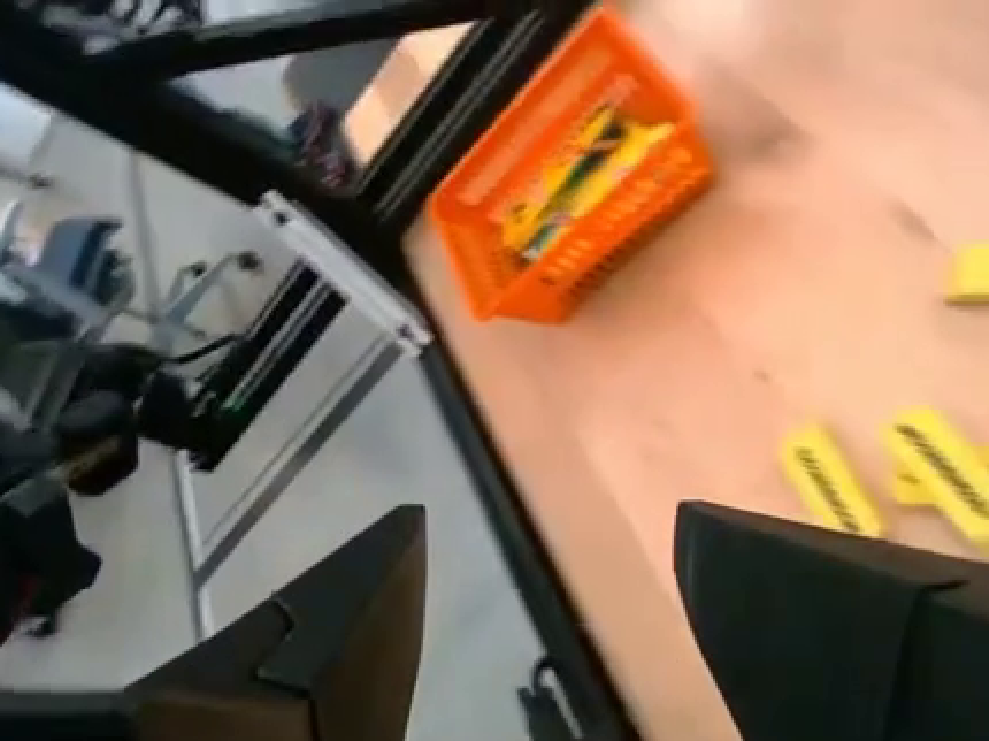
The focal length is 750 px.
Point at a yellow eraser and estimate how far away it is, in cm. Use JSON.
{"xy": [934, 452], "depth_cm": 27.2}
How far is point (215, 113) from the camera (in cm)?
48.3
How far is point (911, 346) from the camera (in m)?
0.31
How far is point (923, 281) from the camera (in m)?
0.31
